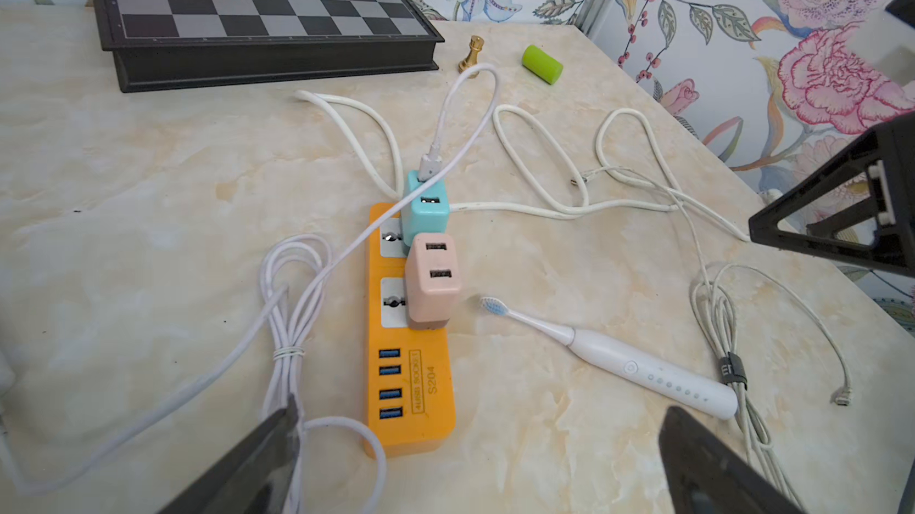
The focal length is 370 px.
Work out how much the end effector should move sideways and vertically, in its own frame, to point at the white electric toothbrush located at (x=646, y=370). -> right by 12.4 centimeters and down by 13.2 centimeters
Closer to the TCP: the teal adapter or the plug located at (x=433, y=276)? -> the plug
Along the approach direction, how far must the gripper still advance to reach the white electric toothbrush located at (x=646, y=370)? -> 13.9 centimeters
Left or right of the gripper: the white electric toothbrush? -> right
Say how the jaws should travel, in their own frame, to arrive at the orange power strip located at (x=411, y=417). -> left by 3.8 centimeters, down by 9.3 centimeters and forward by 7.3 centimeters
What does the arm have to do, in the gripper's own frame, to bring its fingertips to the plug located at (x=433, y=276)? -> left by 2.8 centimeters, down by 3.6 centimeters and forward by 11.6 centimeters
